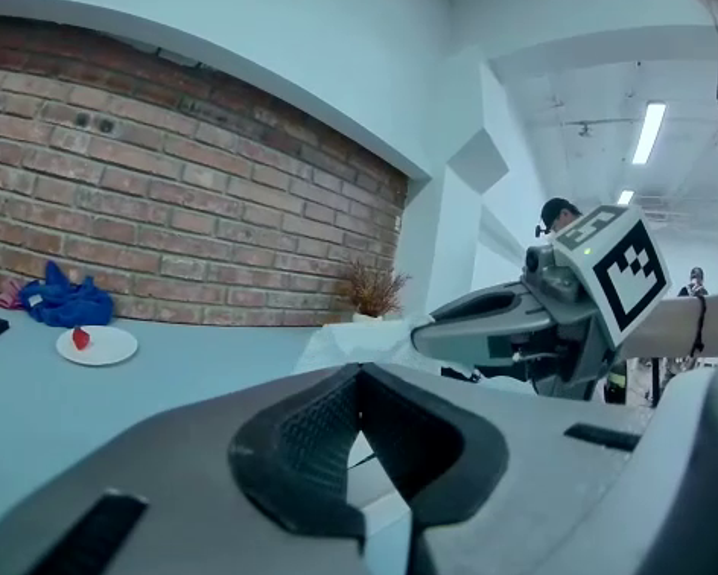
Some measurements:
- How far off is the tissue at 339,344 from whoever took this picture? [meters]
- I'd estimate 0.164m.
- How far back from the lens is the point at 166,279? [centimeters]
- That's 47.1cm.
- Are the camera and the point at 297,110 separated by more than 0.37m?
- Yes.
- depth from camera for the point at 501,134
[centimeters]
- It's roughly 83.6cm from the lens.
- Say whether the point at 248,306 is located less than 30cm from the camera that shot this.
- No.
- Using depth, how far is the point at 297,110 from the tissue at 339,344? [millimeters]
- About 749mm, straight-line.
